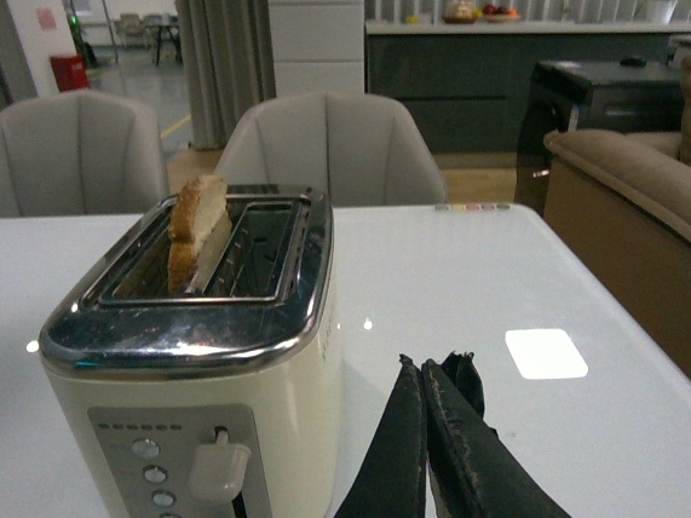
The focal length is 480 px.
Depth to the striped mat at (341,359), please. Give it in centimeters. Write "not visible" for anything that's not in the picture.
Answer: not visible
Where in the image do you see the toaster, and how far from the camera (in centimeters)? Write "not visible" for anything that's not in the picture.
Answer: (190,387), 23.0 cm
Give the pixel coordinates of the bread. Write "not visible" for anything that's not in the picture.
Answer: (197,230)
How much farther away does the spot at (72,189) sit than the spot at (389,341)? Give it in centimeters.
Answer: Approximately 47.8 cm
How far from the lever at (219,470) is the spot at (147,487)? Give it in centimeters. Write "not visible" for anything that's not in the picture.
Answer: Approximately 6.1 cm
